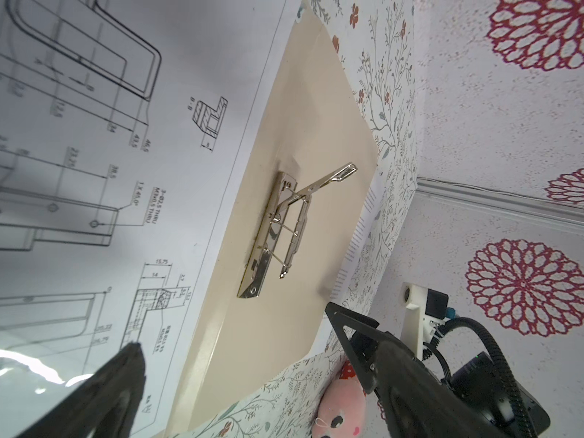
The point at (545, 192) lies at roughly 62.1 cm from the camera.
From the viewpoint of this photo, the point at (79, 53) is 7.7 cm away.
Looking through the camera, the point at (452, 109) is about 51.6 cm away.
